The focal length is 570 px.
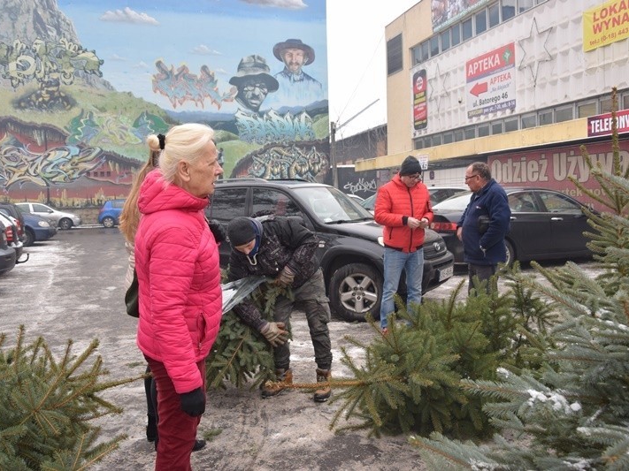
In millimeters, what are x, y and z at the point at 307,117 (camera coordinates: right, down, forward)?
(-557, -9292, 44971)

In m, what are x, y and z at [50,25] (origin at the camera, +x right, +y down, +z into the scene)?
(-18.81, -15.02, 40.70)

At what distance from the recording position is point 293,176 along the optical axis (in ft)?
141

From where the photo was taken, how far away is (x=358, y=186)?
48673 mm

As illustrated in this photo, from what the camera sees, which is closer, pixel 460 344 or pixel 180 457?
pixel 180 457

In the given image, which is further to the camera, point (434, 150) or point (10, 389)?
point (434, 150)

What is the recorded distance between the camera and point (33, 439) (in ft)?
7.31

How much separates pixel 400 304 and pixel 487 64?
3210 centimetres

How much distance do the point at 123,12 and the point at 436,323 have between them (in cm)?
4497

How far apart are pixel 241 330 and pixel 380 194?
2476 millimetres

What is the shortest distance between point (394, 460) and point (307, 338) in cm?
302

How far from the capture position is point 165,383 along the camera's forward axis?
249 cm

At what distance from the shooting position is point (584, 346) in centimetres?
163

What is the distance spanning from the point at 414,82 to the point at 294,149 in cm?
1031

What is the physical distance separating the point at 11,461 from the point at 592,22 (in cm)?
2728

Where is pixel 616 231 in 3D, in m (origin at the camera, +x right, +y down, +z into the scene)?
(1.52, -0.02, 2.87)

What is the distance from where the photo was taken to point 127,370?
17.3ft

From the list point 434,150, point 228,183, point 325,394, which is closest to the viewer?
point 325,394

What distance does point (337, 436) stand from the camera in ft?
12.3

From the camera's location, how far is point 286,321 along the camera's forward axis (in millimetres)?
4450

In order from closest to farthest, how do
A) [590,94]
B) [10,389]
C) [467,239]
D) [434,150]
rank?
[10,389], [467,239], [590,94], [434,150]

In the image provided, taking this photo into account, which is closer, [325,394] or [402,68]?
[325,394]

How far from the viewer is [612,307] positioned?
1568 mm
